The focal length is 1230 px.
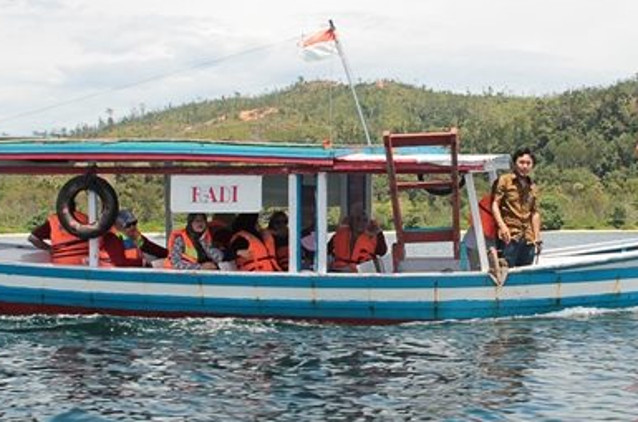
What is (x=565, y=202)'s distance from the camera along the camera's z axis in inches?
2406

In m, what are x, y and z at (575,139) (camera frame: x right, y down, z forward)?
(14.80, -4.09, 70.04)

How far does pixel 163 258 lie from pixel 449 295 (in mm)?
4828

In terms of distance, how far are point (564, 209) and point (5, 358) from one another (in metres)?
48.0

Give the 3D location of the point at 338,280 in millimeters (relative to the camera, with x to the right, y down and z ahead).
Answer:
(286, 980, 17472)

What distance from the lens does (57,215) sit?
18.7 meters

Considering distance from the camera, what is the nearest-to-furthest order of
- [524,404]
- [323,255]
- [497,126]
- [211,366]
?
[524,404] → [211,366] → [323,255] → [497,126]

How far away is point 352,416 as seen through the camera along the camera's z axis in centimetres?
1130

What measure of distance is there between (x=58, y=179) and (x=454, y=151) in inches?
1874

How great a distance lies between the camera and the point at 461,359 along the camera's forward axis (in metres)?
14.2

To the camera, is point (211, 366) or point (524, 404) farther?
point (211, 366)

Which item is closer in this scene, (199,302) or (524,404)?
(524,404)

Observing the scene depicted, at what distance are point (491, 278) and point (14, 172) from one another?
788 cm

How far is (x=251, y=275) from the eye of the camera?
1756cm

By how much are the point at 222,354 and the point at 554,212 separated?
45915 millimetres

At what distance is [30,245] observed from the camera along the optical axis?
2014 centimetres

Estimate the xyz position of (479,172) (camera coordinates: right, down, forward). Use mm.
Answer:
(2332, -551, 17761)

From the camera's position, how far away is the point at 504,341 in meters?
15.4

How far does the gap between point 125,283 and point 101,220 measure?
1029 mm

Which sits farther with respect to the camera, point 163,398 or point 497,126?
point 497,126

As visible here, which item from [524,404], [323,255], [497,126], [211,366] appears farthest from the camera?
[497,126]

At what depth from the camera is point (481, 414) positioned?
36.8 ft

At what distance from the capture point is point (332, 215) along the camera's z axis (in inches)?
828
